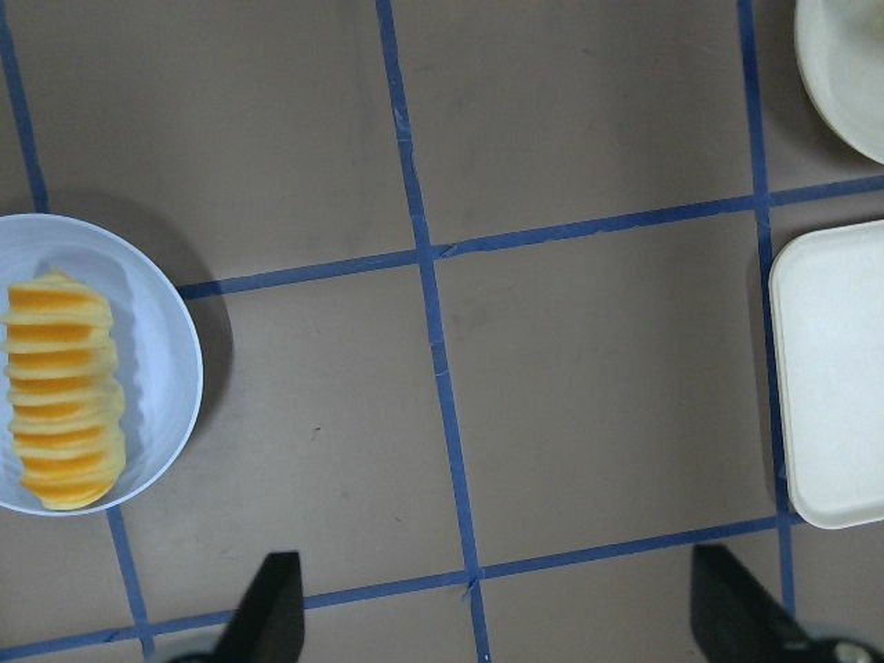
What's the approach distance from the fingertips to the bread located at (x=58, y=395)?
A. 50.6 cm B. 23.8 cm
B
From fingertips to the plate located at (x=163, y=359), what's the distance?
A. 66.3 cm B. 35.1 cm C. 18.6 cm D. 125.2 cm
B
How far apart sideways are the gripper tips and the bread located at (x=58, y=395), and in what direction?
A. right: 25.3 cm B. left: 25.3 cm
B
